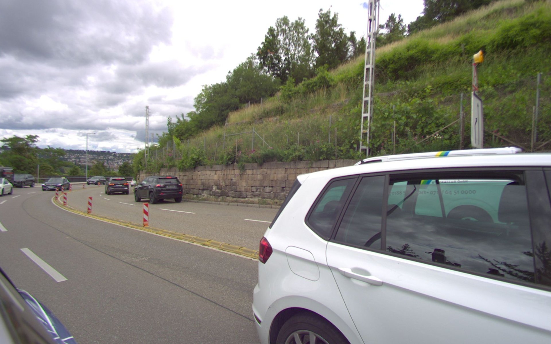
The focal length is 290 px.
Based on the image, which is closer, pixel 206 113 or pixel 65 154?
pixel 206 113

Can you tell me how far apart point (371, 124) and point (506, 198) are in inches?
404

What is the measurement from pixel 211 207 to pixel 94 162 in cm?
6950

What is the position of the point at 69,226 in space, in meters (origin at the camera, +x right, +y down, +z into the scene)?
(-6.31, 1.68, 8.96)

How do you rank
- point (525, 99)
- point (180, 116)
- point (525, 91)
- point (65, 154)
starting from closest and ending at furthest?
1. point (525, 99)
2. point (525, 91)
3. point (180, 116)
4. point (65, 154)

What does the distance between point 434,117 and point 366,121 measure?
7.84ft

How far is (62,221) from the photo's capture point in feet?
32.6

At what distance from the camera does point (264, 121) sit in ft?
66.2

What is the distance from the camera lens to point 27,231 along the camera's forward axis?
809cm

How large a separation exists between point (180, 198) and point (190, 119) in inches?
742

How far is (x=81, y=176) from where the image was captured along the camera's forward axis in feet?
204

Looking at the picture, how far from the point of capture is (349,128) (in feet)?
41.1

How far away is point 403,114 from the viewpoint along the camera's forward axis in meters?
11.2

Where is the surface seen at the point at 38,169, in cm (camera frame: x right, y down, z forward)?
(-4478, -28, 5508)

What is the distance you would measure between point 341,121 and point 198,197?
398 inches

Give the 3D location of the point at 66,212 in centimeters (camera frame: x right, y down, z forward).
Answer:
(-925, 182, 1296)

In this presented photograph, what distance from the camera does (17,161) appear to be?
49.1 metres

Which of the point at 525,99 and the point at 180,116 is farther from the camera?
the point at 180,116

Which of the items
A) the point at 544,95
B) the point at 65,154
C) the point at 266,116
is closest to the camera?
the point at 544,95

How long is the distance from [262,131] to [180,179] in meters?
5.84

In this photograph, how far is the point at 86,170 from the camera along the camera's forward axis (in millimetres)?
61507

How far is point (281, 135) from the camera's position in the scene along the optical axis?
16.4 meters

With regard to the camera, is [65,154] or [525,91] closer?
[525,91]
